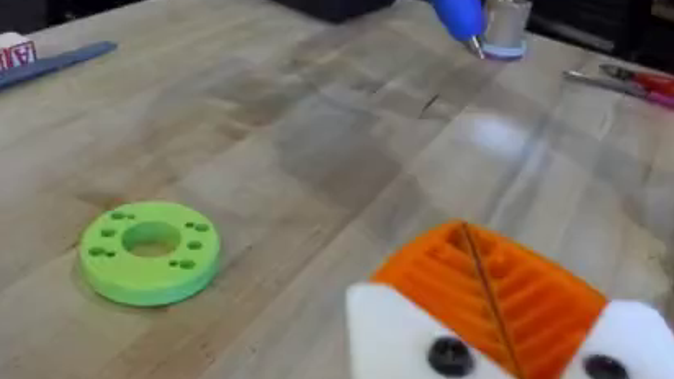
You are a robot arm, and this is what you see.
Query: Estimate, in the real 3D scene, the distance from the spot at [656, 144] to the spot at [637, 185]. Round it.
Result: 11 centimetres
Query: Check which of the spot at [221, 361] and the spot at [53, 4] is farther from the camera.
Result: the spot at [53, 4]
Query: What is the direct line distance between the spot at [128, 283] and the spot at [40, 373]? Round it.
Result: 7 centimetres
Query: How much deeper does the spot at [656, 144] sit in the image than the spot at [128, 283]? Round it.
Result: 30 centimetres
Query: Let me know the depth of the spot at [647, 48]. Round it.
Result: 174 centimetres
Query: If I'm looking through this camera, how far away is the spot at [637, 185]? Round it.
Result: 58 centimetres
Query: Depth of the spot at [40, 373] from the viewer? Round it.
Result: 32 centimetres
